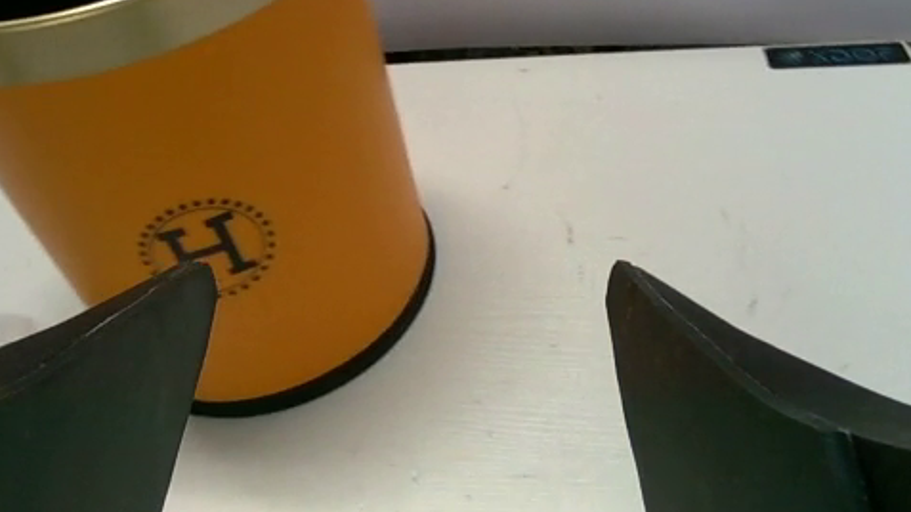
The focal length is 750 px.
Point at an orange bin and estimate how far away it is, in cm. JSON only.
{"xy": [203, 113], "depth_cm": 32.4}
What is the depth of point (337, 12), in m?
0.357
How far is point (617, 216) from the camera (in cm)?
52.6
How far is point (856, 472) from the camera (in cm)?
6.4
